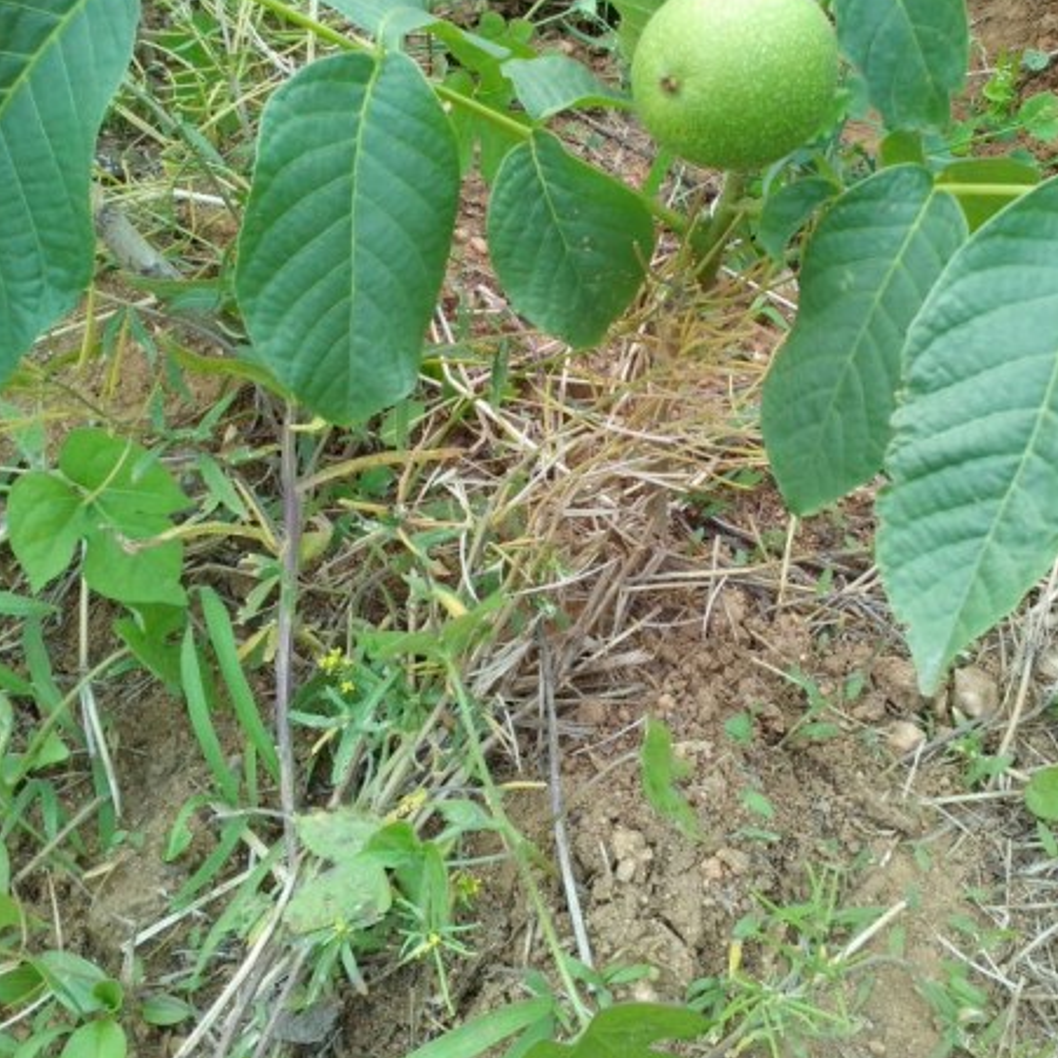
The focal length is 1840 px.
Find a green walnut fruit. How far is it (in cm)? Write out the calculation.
Pixel: (735, 71)
Edge pixels: (639, 113), (831, 26)
Size in pixels = sqrt((831 - 639)^2 + (113 - 26)^2) = 211 px
Physical size: about 4.9 cm
Depth = focal length * physical size / size in pixels = 1840 * 4.9 / 211 = 42.7 cm
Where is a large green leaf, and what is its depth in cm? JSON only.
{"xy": [1023, 404], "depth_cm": 39.1}
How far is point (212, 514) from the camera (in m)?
0.60
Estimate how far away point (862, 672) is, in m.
0.60
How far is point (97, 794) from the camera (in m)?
0.57
